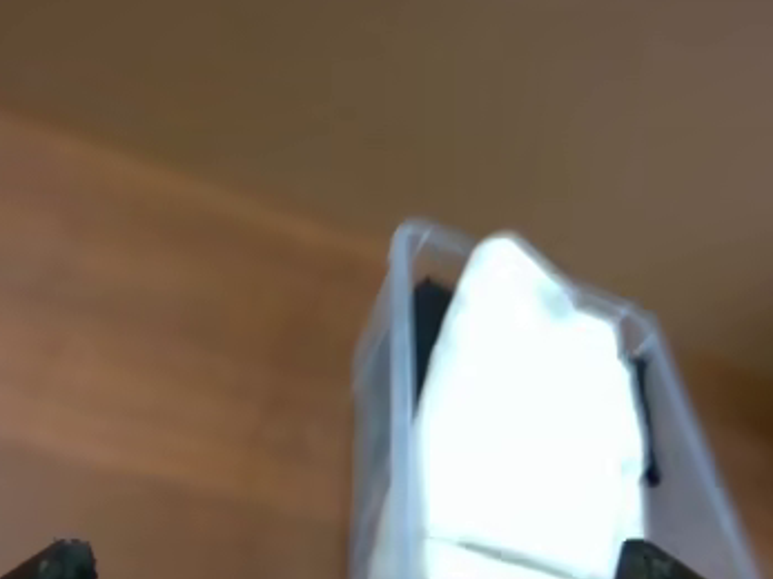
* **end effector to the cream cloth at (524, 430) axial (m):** 0.349
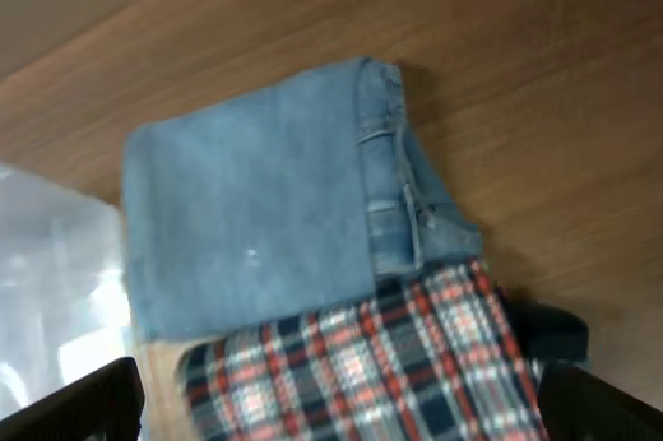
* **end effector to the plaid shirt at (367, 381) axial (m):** 0.120
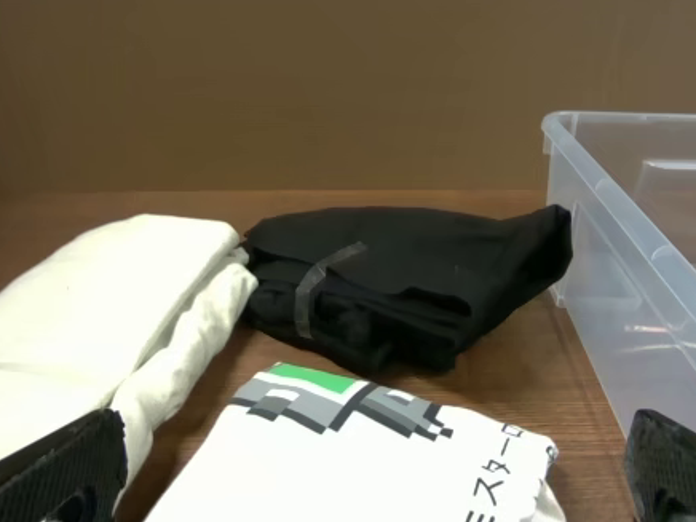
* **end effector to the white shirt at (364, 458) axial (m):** 0.112
